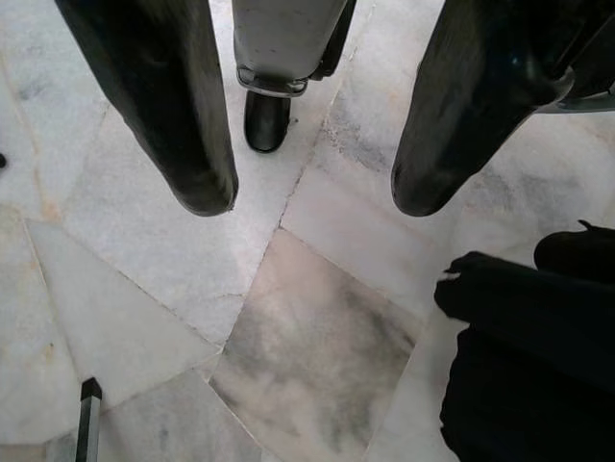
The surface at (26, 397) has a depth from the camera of 61.2cm.
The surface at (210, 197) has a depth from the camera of 8.7cm.
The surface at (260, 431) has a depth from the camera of 65.0cm.
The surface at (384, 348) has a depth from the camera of 65.7cm.
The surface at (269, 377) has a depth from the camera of 64.3cm.
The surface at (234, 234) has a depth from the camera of 62.0cm.
